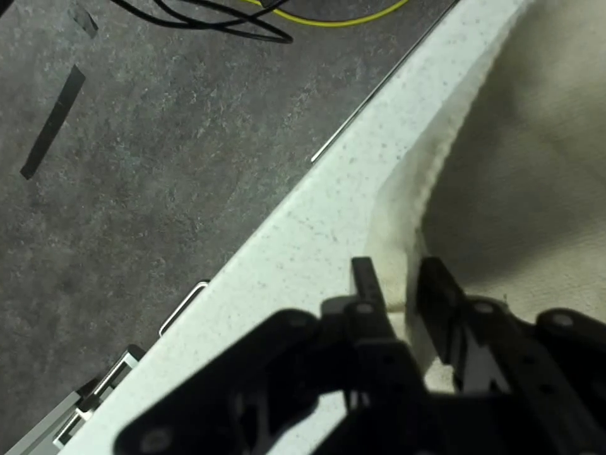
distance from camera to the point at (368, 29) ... 1.065 m.
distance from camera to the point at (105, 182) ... 1.556 m.
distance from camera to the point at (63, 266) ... 1.776 m.
